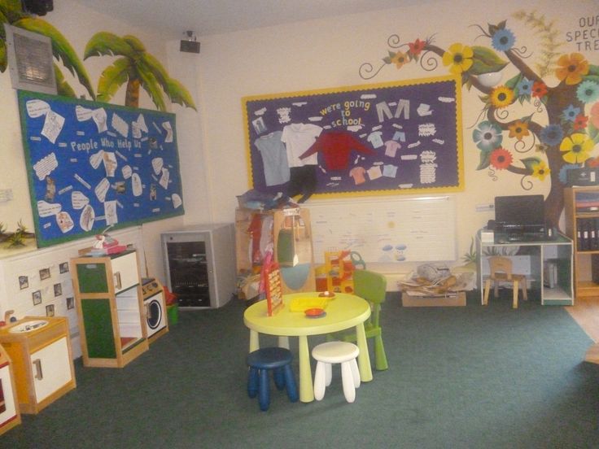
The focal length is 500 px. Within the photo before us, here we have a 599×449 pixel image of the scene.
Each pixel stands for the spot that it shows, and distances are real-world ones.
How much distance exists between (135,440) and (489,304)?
3.48 metres

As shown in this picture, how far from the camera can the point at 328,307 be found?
336cm

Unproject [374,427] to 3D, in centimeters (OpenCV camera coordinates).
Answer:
(42, 112, 276)

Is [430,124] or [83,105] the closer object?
[83,105]

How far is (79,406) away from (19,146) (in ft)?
6.28

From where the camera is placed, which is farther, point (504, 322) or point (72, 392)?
point (504, 322)

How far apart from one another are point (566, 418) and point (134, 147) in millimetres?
4300

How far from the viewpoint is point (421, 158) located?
5344mm

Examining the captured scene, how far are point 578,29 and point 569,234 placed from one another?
6.62 feet

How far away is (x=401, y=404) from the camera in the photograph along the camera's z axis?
2996 millimetres

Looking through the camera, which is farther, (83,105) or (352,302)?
(83,105)

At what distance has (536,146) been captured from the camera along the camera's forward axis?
201 inches

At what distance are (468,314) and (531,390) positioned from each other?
157 centimetres

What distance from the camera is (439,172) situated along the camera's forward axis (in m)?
5.32

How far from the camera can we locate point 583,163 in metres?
5.05

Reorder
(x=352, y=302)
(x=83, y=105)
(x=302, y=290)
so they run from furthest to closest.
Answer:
1. (x=302, y=290)
2. (x=83, y=105)
3. (x=352, y=302)

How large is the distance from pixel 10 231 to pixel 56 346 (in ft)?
2.96

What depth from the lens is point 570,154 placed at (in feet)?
16.6

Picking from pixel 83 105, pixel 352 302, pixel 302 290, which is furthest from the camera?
pixel 302 290

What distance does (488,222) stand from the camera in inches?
201

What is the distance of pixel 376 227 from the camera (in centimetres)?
550

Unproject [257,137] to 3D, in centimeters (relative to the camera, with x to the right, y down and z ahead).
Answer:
(-48, -99, 572)

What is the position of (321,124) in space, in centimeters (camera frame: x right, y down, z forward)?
(24, -111, 553)
